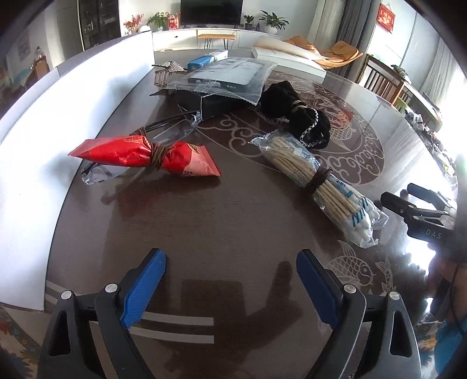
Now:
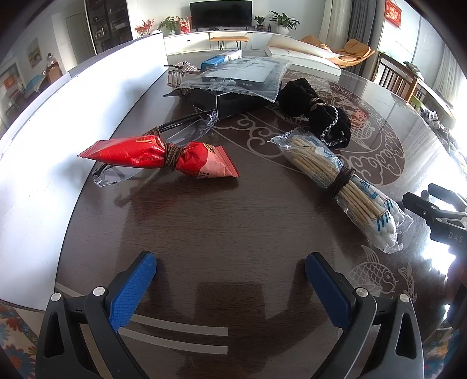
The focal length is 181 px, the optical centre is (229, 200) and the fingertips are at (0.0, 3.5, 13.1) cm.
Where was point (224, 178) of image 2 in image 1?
[206, 177]
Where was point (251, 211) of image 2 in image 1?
[232, 208]
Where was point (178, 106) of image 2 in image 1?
[163, 105]
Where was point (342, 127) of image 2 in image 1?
[321, 129]
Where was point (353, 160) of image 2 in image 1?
[332, 160]
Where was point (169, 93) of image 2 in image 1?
[155, 92]
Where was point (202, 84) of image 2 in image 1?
[187, 85]
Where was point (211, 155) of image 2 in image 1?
[194, 155]
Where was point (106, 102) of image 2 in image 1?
[93, 100]
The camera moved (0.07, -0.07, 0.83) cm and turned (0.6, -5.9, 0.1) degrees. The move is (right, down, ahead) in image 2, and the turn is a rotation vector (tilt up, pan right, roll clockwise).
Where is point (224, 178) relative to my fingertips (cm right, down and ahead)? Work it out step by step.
In image 1: (206, 177)
Lens distortion: small
Without the rotation = (206, 177) rotated by (-0.6, 5.9, -0.1) degrees = (225, 179)
Disparity in x = 225 - 224 = 1 px, too small to triangulate
Depth by eye ≈ 15.2 cm
Right of the camera = (x - centre x) × depth / focal length = (224 - 229) × 15.2 / 181 = -0.4 cm
Down from the camera = (y - centre y) × depth / focal length = (178 - 200) × 15.2 / 181 = -1.8 cm
Offset = (right, down, depth) - fingertips = (-0.4, -1.8, 15.2) - (0.0, 3.5, 13.1) = (-0.4, -5.3, 2.1) cm
Between the fingers? no
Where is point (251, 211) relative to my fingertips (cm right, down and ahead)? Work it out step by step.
In image 1: (232, 208)
Lens distortion: small
Without the rotation = (232, 208) rotated by (-0.6, 5.9, -0.1) degrees = (251, 210)
Disparity in y = 210 - 211 = -1 px, too small to triangulate
Depth by eye ≈ 13.6 cm
Right of the camera = (x - centre x) × depth / focal length = (251 - 229) × 13.6 / 181 = 1.7 cm
Down from the camera = (y - centre y) × depth / focal length = (211 - 200) × 13.6 / 181 = 0.8 cm
Offset = (right, down, depth) - fingertips = (1.7, 0.8, 13.6) - (0.0, 3.5, 13.1) = (1.7, -2.7, 0.5) cm
Between the fingers? no
